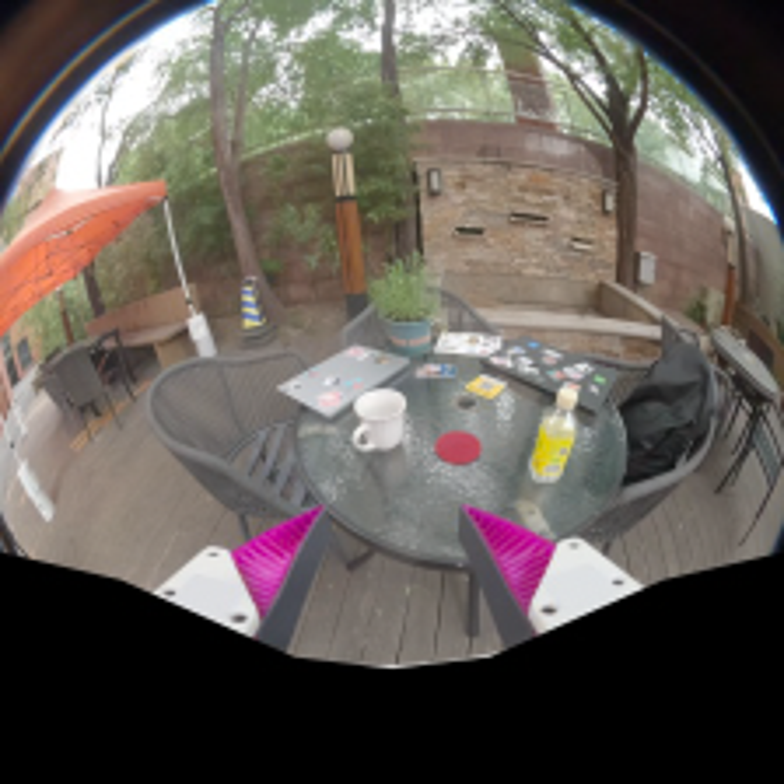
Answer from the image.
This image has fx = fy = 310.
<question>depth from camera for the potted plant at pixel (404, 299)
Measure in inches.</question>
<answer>32.8 inches</answer>
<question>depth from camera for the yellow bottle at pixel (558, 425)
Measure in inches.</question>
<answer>16.4 inches</answer>
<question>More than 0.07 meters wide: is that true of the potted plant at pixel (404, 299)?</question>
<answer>yes</answer>
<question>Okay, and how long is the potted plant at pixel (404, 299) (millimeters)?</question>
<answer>285 millimeters</answer>
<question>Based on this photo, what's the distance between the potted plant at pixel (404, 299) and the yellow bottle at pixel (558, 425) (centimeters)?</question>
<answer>56.3 centimeters</answer>
